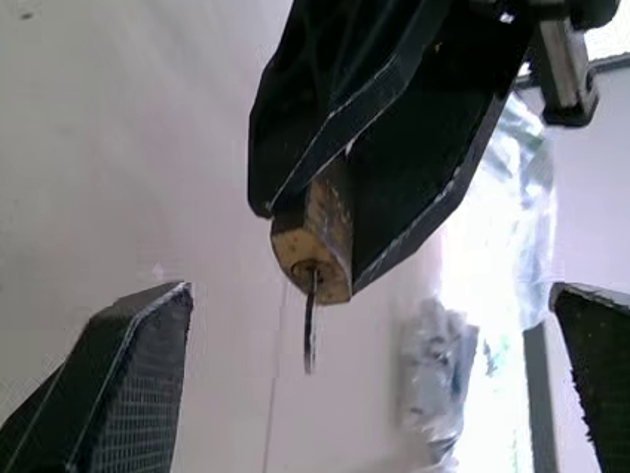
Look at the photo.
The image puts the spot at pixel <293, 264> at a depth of 4 inches.
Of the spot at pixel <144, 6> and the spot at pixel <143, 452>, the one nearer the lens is the spot at pixel <143, 452>.
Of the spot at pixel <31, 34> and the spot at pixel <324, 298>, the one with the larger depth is the spot at pixel <31, 34>.
